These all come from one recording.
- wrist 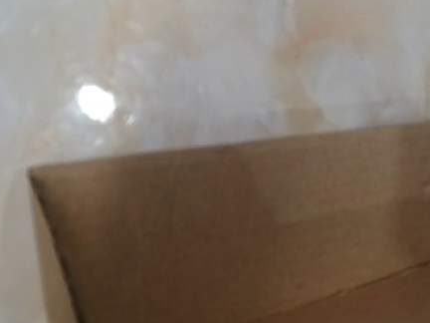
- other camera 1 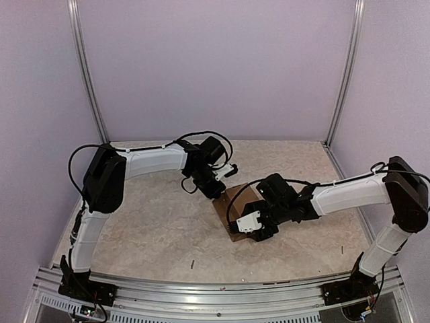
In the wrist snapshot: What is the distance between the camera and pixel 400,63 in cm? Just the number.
15.7

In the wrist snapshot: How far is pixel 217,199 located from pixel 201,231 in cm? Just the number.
0.8

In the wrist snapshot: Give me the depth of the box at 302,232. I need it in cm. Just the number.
13.1

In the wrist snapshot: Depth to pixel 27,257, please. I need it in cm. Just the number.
10.5

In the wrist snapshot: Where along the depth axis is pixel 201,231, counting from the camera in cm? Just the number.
11.8

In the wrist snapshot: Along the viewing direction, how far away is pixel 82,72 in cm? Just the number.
11.1

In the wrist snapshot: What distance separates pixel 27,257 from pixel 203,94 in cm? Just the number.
5.7

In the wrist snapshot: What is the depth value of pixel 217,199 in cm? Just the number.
12.0

